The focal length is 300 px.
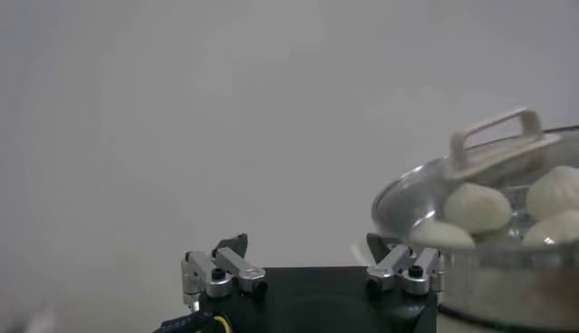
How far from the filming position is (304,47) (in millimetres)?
557

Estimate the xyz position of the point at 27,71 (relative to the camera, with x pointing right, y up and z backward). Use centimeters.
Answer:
(-46.8, 17.9, -52.9)

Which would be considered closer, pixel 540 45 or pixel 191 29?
pixel 191 29

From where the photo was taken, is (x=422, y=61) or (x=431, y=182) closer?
(x=431, y=182)

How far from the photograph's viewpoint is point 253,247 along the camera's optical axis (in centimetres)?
59.9

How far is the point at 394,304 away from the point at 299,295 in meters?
0.046

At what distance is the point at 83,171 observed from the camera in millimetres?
552

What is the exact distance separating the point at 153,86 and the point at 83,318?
1.553 feet

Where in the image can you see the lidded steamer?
(507, 271)

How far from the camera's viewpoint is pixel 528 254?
0.197 meters

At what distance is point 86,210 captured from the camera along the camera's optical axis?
0.560 m

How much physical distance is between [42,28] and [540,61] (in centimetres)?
95.9

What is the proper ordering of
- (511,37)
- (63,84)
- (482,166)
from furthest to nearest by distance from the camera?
(511,37)
(63,84)
(482,166)

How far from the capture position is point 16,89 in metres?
0.530

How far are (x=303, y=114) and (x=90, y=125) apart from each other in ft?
1.294

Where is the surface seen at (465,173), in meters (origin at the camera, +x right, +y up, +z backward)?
(0.238, -0.002, -0.402)

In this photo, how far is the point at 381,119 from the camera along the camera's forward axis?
1.933 ft

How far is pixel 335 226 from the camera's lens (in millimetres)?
609
